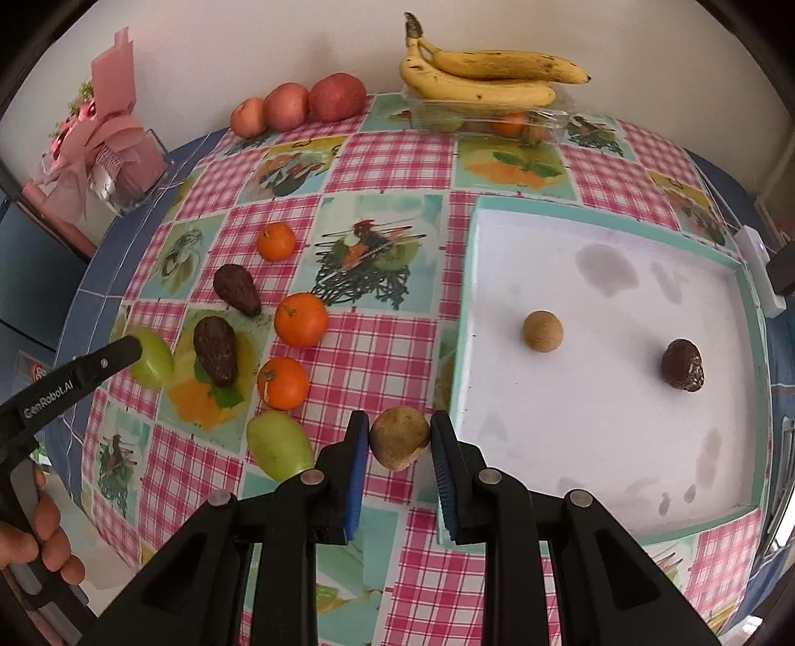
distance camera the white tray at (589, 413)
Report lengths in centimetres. about 16.6 cm
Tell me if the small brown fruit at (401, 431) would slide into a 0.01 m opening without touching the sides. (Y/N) N
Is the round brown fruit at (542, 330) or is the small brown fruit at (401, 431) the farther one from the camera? the round brown fruit
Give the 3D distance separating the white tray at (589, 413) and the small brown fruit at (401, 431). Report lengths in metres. about 0.135 m
